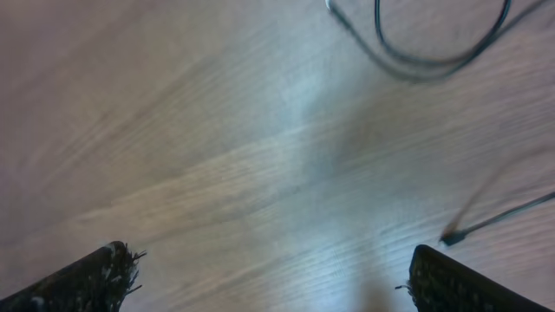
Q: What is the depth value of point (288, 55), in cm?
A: 32.9 cm
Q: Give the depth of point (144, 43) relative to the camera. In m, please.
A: 0.362 m
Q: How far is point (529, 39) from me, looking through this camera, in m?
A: 0.280 m
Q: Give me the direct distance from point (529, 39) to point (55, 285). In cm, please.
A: 40.1 cm
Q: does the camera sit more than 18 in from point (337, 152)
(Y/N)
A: N
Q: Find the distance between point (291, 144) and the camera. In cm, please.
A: 35.3 cm
